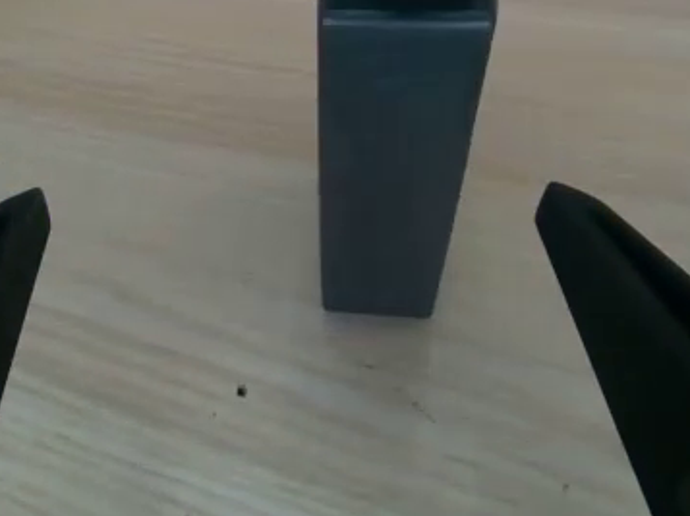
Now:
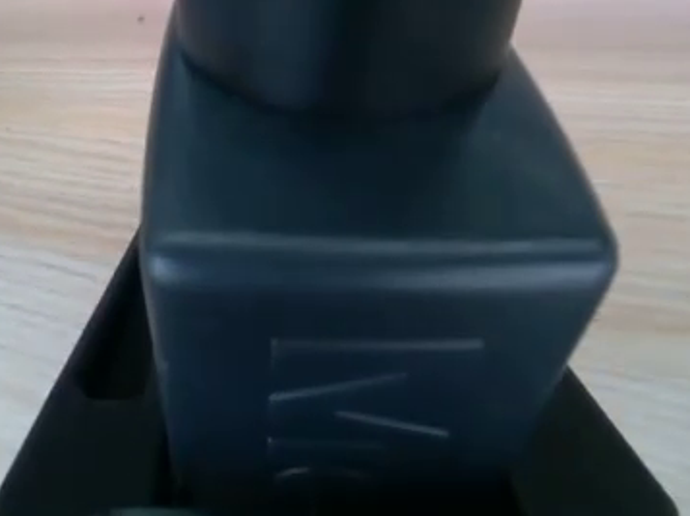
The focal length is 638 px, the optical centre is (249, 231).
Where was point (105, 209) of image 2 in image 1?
[111, 86]
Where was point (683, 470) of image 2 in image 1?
hidden
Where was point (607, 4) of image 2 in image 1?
out of view
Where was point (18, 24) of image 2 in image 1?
out of view
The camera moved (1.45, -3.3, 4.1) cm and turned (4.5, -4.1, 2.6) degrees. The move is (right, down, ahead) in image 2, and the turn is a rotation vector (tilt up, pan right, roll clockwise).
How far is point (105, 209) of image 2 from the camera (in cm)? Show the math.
In image 1: (111, 86)
Lens distortion: small
Corrected for the turn = (111, 86) rotated by (-4.5, 4.1, -2.6) degrees = (155, 145)
Shift in y = 145 - 209 = -64 px
Pixels from centre = 145 - 231 = -86 px
Depth = (focal length * move down - pixels from centre * move ahead) / shift = (638 * (-3.3) - (-86) * 4.1) / (-64) = (-2105.4 - (-352.6)) / (-64) = -1752.8 / (-64) = 27.4 cm
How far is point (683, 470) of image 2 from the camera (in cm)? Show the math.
In image 1: hidden, so can't triangulate
Depth by eye ~ 15.5 cm
